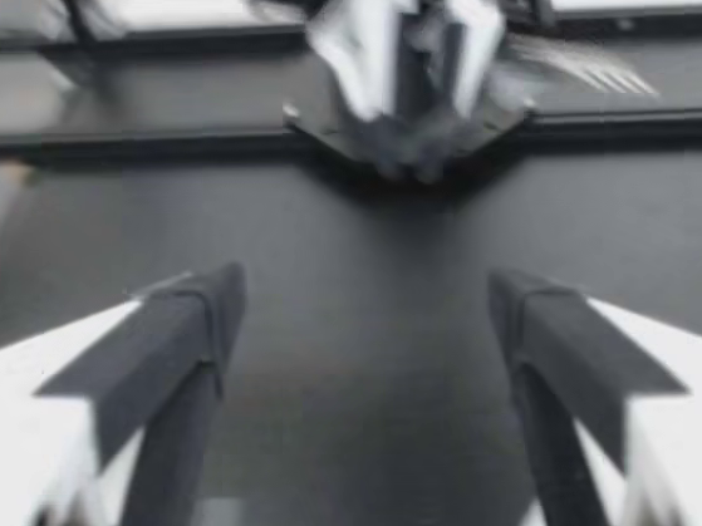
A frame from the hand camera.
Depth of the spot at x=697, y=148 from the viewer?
It's roughly 62.5 cm from the lens.
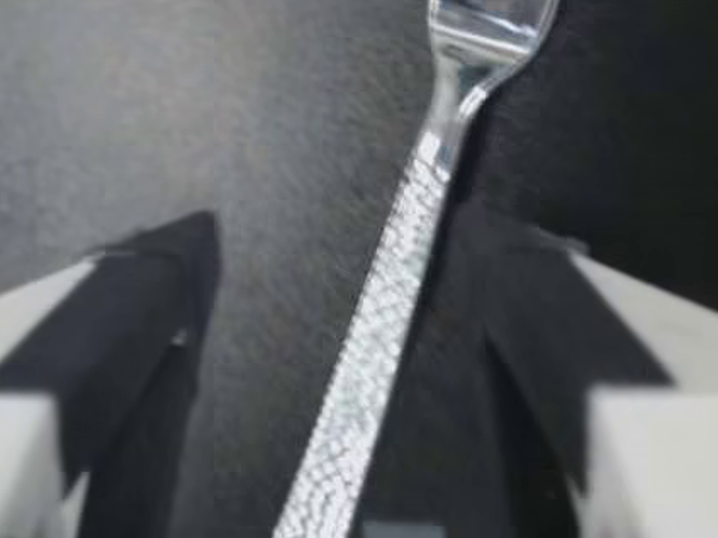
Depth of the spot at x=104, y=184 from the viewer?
It's roughly 25.0 cm from the lens.
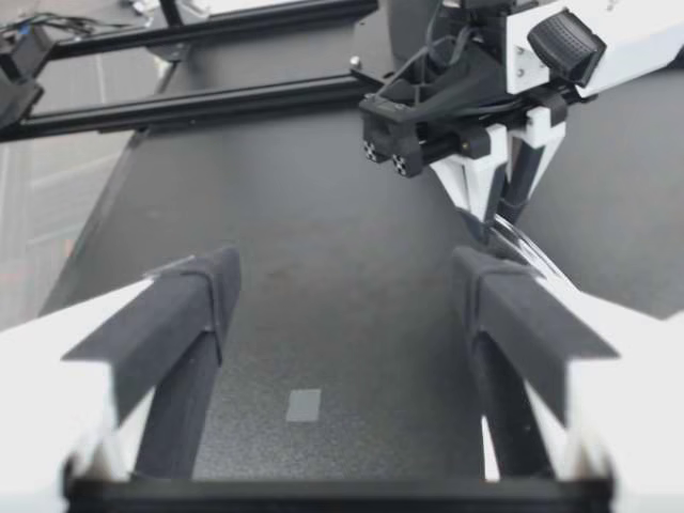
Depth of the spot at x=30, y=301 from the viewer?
It's roughly 52.2 cm from the lens.
